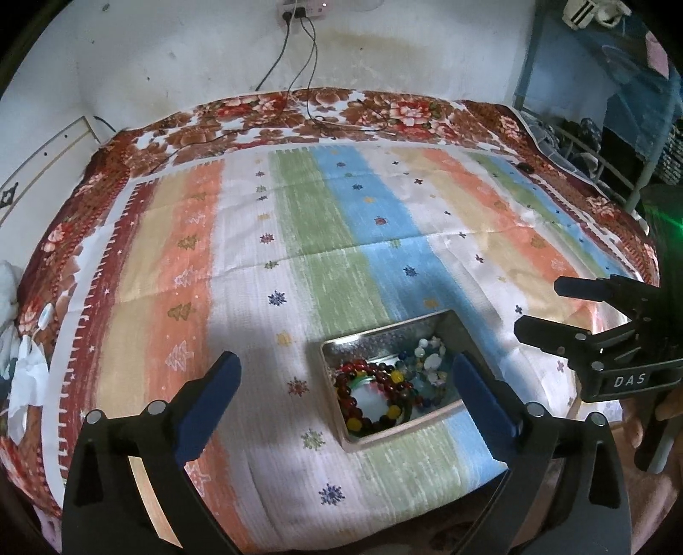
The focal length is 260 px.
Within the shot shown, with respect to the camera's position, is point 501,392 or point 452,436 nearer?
point 501,392

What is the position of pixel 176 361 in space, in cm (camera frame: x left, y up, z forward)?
(19.3, -9.1, 24.5)

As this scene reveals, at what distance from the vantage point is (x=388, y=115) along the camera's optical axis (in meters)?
0.82

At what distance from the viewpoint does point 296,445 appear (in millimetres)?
209

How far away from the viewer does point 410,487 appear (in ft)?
0.61

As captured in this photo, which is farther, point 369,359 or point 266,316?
point 266,316

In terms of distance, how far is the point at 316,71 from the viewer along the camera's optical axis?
796mm

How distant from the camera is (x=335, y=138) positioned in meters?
0.68

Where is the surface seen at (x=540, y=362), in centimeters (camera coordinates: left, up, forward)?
(-26.1, -10.8, 26.9)

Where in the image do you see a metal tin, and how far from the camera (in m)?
(363, 342), 0.237 m

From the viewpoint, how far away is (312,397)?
246mm

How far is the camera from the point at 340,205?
457mm

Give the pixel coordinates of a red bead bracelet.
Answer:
(367, 387)

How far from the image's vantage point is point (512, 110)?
92.6 centimetres

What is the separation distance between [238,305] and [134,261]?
0.778 ft

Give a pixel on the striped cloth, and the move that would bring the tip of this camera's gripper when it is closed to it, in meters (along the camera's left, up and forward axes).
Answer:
(325,239), offset (0.032, 0.100, 0.269)

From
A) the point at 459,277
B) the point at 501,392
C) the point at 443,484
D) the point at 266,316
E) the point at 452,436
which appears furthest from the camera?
the point at 459,277

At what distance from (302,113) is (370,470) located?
982 mm

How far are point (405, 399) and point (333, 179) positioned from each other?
447 mm

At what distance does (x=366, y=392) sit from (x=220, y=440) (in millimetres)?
157
